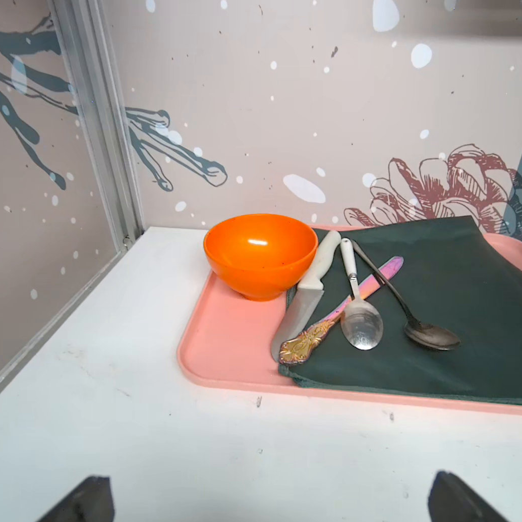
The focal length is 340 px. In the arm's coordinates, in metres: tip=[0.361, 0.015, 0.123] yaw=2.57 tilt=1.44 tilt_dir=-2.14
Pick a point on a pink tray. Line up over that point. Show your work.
Pink tray: pixel (225, 345)
Spot straight below the gripper: below the image
Gap right in the image ≈ -0.040 m
Gap up in the image ≈ 0.175 m
Image right, in the arm's axes = (cos(yaw), sin(yaw)) = (cos(2.57), sin(2.57)) = (-0.841, 0.541)
Image up, in the arm's axes = (-sin(yaw), cos(yaw)) = (-0.541, -0.841)
Move = gap right × image right + gap up × image up = -0.040 × (-0.841, 0.541) + 0.175 × (-0.541, -0.841) = (-0.061, -0.169) m
Goal = tip + move = (0.361, 0.015) + (-0.061, -0.169) = (0.300, -0.154) m
Distance to move = √((-0.061)² + (-0.169)²) = 0.180 m
Lined up to begin with (within 0.02 m)? 0.180 ≥ 0.02, so no
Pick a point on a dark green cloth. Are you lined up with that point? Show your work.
Dark green cloth: pixel (464, 288)
Spot straight below the gripper: below the image
Gap right in the image ≈ 0.202 m
Gap up in the image ≈ 0.249 m
Image right, in the arm's axes = (cos(yaw), sin(yaw)) = (cos(2.57), sin(2.57)) = (-0.841, 0.541)
Image up, in the arm's axes = (-sin(yaw), cos(yaw)) = (-0.541, -0.841)
Move = gap right × image right + gap up × image up = 0.202 × (-0.841, 0.541) + 0.249 × (-0.541, -0.841) = (-0.305, -0.100) m
Goal = tip + move = (0.361, 0.015) + (-0.305, -0.100) = (0.056, -0.085) m
Distance to move = √((-0.305)² + (-0.100)²) = 0.321 m
Lined up (within 0.02 m)? 0.321 ≥ 0.02, so no
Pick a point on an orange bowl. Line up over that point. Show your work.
Orange bowl: pixel (258, 248)
Spot straight below the gripper: below the image
Gap right in the image ≈ -0.014 m
Gap up in the image ≈ 0.279 m
Image right, in the arm's axes = (cos(yaw), sin(yaw)) = (cos(2.57), sin(2.57)) = (-0.841, 0.541)
Image up, in the arm's axes = (-sin(yaw), cos(yaw)) = (-0.541, -0.841)
Move = gap right × image right + gap up × image up = -0.014 × (-0.841, 0.541) + 0.279 × (-0.541, -0.841) = (-0.139, -0.242) m
Goal = tip + move = (0.361, 0.015) + (-0.139, -0.242) = (0.222, -0.227) m
Distance to move = √((-0.139)² + (-0.242)²) = 0.279 m
Lined up to begin with (within 0.02 m)? 0.279 ≥ 0.02, so no
